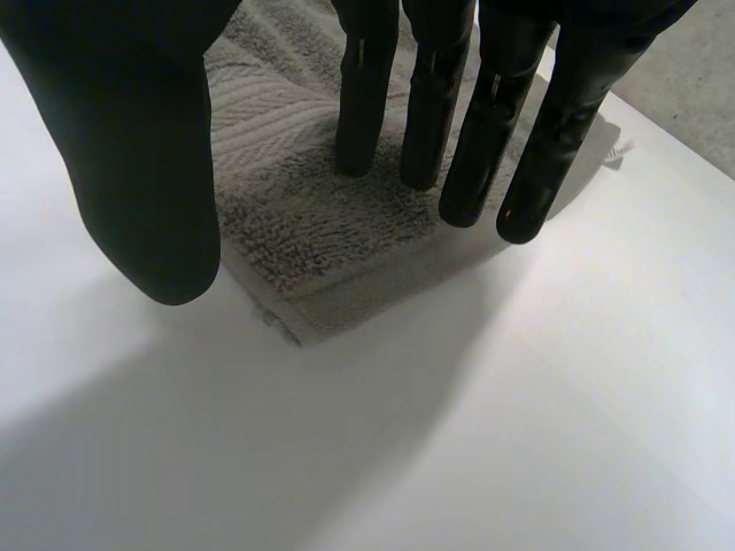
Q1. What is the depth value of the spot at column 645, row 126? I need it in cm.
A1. Around 52.7 centimetres.

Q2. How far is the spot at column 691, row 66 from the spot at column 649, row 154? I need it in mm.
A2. Around 160 millimetres.

